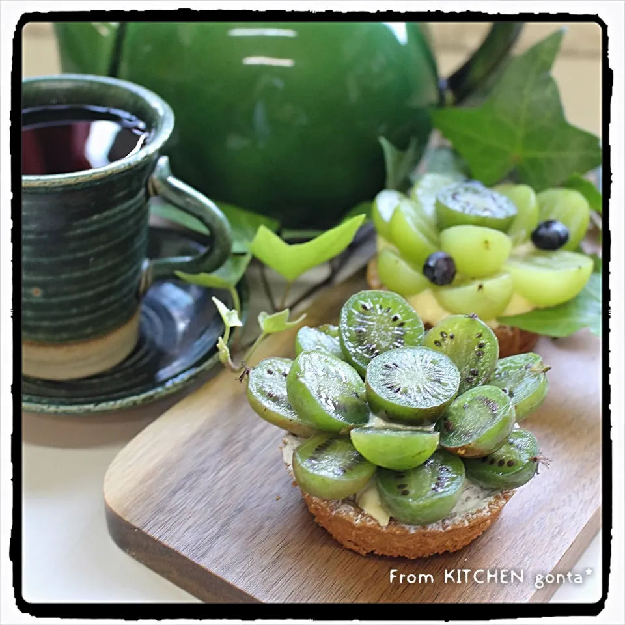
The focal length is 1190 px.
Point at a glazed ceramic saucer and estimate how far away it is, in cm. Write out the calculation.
Location: (155, 350)
Endpoints: (59, 415), (243, 284)
Size in pixels = √((243 − 59)² + (415 − 284)²) = 226 px
Actual size ≈ 7.4 cm
Distance = focal length × actual size ÷ size in pixels = 1190 × 7.4 ÷ 226 = 39.0 cm
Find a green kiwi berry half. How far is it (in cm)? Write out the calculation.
Location: (422, 489)
Endpoints: (383, 504), (464, 473)
Size in pixels = √((464 − 383)² + (504 − 473)²) = 87 px
Actual size ≈ 2.2 cm
Distance = focal length × actual size ÷ size in pixels = 1190 × 2.2 ÷ 87 = 30.1 cm
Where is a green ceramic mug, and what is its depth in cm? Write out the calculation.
Location: (99, 236)
Endpoints: (73, 376), (128, 82)
Size in pixels = √((128 − 73)² + (376 − 82)²) = 299 px
Actual size ≈ 9.3 cm
Distance = focal length × actual size ÷ size in pixels = 1190 × 9.3 ÷ 299 = 37.0 cm
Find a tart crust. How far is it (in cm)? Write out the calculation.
Location: (398, 532)
Endpoints: (316, 521), (484, 530)
Size in pixels = √((484 − 316)² + (530 − 521)²) = 168 px
Actual size ≈ 4.6 cm
Distance = focal length × actual size ÷ size in pixels = 1190 × 4.6 ÷ 168 = 32.6 cm
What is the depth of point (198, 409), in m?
0.369
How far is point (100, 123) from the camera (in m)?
0.384
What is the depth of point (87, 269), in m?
0.365
